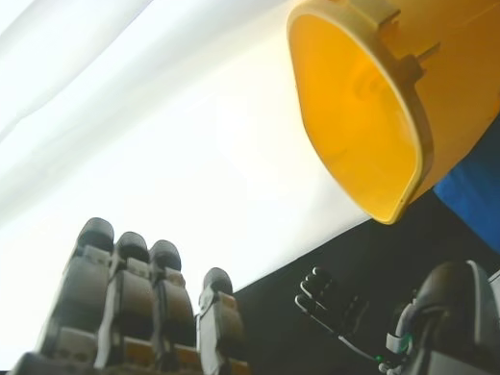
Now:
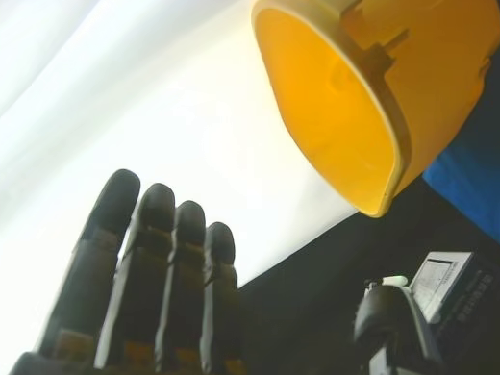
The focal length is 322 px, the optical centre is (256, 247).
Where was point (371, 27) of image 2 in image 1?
[406, 38]
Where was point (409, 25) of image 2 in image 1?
[440, 40]
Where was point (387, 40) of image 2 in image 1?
[420, 52]
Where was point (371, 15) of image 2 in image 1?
[406, 28]
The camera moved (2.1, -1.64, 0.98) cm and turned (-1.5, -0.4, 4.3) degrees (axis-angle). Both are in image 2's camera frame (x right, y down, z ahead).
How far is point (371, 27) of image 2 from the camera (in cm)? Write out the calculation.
Same point in image 1: (406, 38)
Lens distortion: too large to triangulate
Estimated depth ≈ 22.8 cm
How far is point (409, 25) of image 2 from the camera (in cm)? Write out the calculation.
Same point in image 1: (440, 40)
Lens distortion: too large to triangulate
Estimated depth ≈ 23.3 cm
